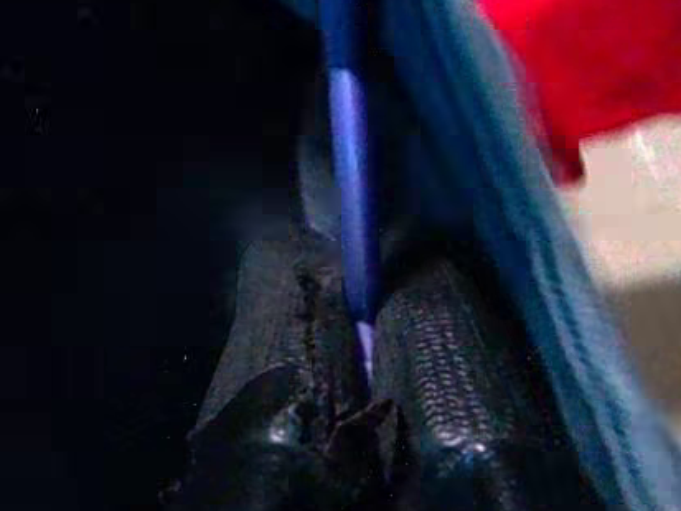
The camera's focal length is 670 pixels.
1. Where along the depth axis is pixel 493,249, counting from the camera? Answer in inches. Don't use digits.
Three inches.
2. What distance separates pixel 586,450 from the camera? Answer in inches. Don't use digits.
Three inches.
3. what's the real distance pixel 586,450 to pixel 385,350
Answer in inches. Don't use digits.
One inch.
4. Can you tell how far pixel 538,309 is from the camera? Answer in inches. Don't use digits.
Three inches.
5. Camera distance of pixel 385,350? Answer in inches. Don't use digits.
Three inches.
